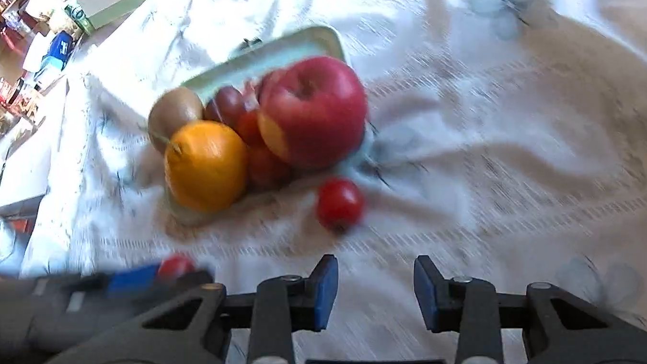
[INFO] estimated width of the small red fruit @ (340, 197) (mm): 30
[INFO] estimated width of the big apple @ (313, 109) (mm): 73
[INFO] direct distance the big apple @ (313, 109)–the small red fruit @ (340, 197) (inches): 2.3
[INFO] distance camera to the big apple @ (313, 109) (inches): 8.3
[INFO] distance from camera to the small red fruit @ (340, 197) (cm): 22.6
